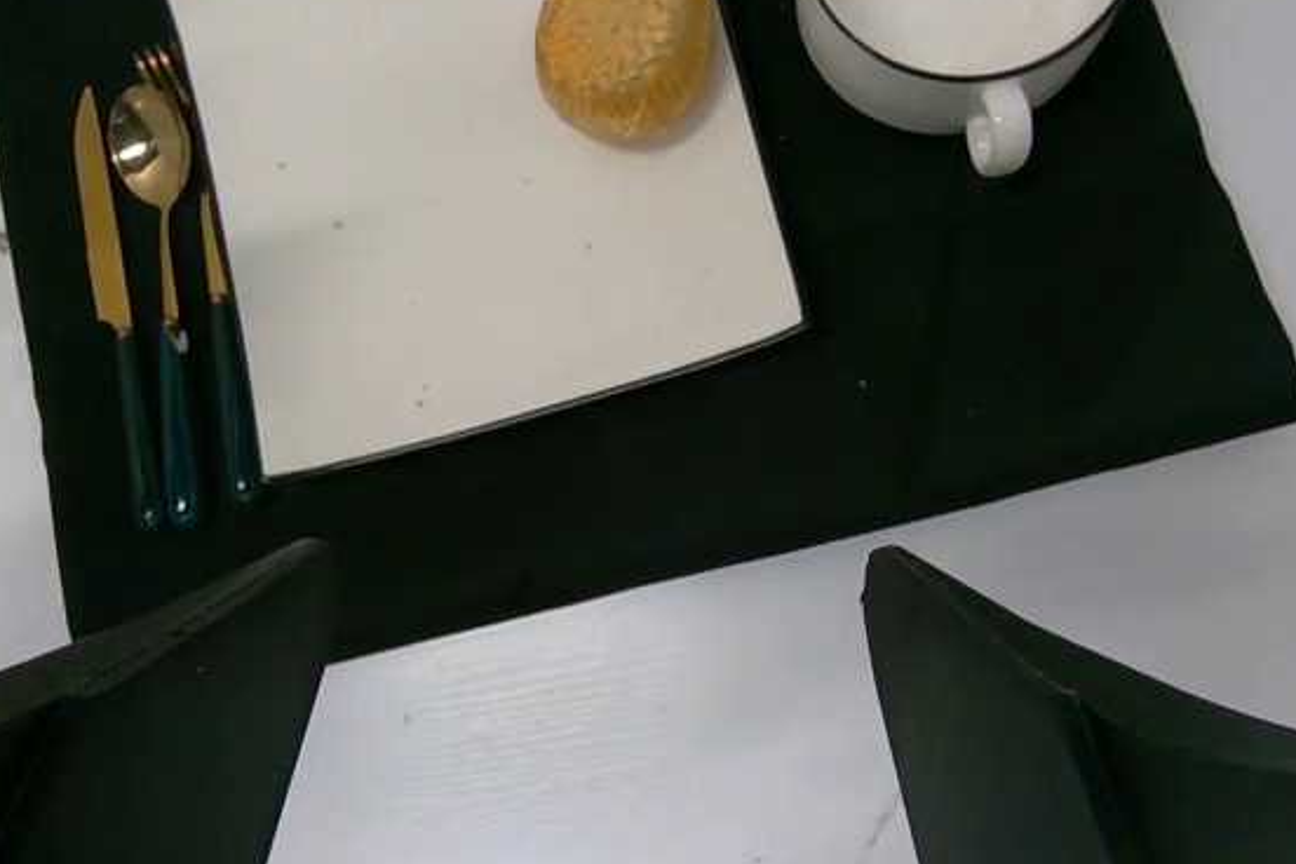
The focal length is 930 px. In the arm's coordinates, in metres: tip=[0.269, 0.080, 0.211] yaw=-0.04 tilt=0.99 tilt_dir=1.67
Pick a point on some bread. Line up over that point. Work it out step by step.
Bread: pixel (628, 15)
Where the gripper would land: (726, 557)
Gap right in the picture ≈ -0.027 m
Gap up in the picture ≈ 0.181 m
Picture right, in the arm's axes = (cos(yaw), sin(yaw)) = (cos(-0.04), sin(-0.04)) = (0.999, -0.040)
Picture up, in the arm's axes = (-sin(yaw), cos(yaw)) = (0.040, 0.999)
Move = gap right × picture right + gap up × picture up = -0.027 × (0.999, -0.040) + 0.181 × (0.040, 0.999) = (-0.020, 0.182) m
Target = tip + move = (0.269, 0.080) + (-0.020, 0.182) = (0.249, 0.262) m
Length of the move = √((-0.020)² + 0.182²) = 0.183 m
Already lined up (within 0.02 m)? 0.183 ≥ 0.02, so no
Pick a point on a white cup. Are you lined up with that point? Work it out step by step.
White cup: pixel (952, 8)
Where the gripper would land: (726, 557)
Gap right in the picture ≈ 0.082 m
Gap up in the picture ≈ 0.196 m
Picture right, in the arm's axes = (cos(yaw), sin(yaw)) = (cos(-0.04), sin(-0.04)) = (0.999, -0.040)
Picture up, in the arm's axes = (-sin(yaw), cos(yaw)) = (0.040, 0.999)
Move = gap right × picture right + gap up × picture up = 0.082 × (0.999, -0.040) + 0.196 × (0.040, 0.999) = (0.090, 0.193) m
Target = tip + move = (0.269, 0.080) + (0.090, 0.193) = (0.359, 0.273) m
Length of the move = √(0.090² + 0.193²) = 0.213 m
Lined up (within 0.02 m)? 0.213 ≥ 0.02, so no
